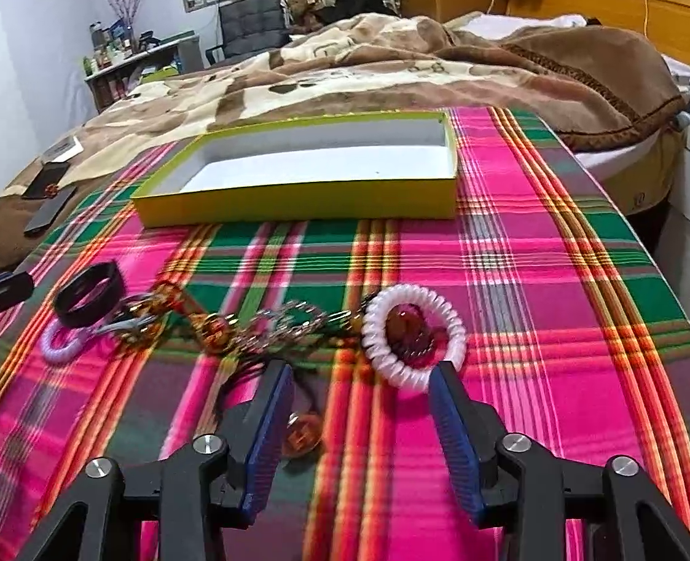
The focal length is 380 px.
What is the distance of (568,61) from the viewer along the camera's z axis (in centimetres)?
69.6

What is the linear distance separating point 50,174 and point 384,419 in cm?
96.5

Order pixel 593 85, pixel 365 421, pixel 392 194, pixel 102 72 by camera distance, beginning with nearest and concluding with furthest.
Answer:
pixel 365 421
pixel 392 194
pixel 593 85
pixel 102 72

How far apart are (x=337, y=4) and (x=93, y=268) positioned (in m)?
2.589

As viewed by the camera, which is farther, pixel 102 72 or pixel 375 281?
pixel 102 72

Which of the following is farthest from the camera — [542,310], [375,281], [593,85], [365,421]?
[593,85]

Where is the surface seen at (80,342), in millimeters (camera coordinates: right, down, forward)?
(-183, 43, 212)

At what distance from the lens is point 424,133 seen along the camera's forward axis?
1.180 feet

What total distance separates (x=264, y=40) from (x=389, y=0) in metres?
0.920

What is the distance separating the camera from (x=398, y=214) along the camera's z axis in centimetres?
26.7

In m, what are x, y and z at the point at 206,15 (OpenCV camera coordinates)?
(-1.021, -1.906, 2.108)

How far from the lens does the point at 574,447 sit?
0.128 m

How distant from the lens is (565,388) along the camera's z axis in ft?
0.493

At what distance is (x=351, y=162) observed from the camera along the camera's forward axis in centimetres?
35.2

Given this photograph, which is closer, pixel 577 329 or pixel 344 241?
pixel 577 329

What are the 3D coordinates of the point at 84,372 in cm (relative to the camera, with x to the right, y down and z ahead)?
(-16.8, 6.0, 19.6)

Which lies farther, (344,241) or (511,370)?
(344,241)

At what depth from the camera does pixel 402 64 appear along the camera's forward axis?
947mm

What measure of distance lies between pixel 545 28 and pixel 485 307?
3.606 ft

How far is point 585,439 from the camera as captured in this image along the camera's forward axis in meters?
0.129

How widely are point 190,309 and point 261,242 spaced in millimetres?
81

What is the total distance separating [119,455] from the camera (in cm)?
15.3

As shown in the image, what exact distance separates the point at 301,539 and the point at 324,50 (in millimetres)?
1434
